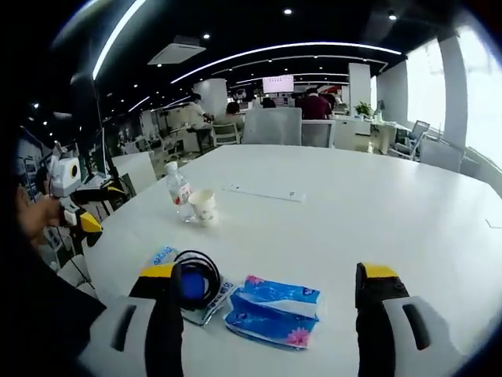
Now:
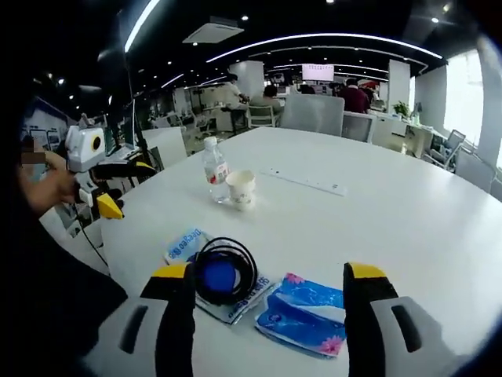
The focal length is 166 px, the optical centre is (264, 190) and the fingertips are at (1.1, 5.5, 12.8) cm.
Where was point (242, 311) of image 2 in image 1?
[211, 312]
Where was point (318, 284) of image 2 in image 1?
[278, 283]
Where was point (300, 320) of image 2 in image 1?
[264, 316]
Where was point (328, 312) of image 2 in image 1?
[288, 306]
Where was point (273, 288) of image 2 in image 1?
[235, 289]
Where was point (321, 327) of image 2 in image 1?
[283, 320]
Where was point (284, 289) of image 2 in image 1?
[245, 289]
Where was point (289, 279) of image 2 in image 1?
[250, 280]
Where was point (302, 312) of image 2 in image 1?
[263, 308]
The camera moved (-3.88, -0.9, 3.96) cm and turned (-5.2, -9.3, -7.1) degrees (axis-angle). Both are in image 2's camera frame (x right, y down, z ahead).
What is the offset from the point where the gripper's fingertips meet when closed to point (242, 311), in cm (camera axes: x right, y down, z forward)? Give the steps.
Match in image 1: (211, 312)
Lens distortion: too large to triangulate
Depth by eye: about 20.2 cm
Right of the camera: about -3.4 cm
Down from the camera: about 18.3 cm
Offset = (right, down, depth) - fingertips = (-3.4, 18.3, 20.2) - (1.1, 5.5, 12.8) = (-4.5, 12.8, 7.4) cm
Between the fingers? no
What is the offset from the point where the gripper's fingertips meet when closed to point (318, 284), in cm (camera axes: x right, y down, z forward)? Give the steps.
Match in image 1: (278, 283)
Lens distortion: too large to triangulate
Depth by eye: about 22.5 cm
Right of the camera: about 8.7 cm
Down from the camera: about 15.0 cm
Offset = (right, down, depth) - fingertips = (8.7, 15.0, 22.5) - (1.1, 5.5, 12.8) = (7.6, 9.5, 9.7) cm
Between the fingers? no
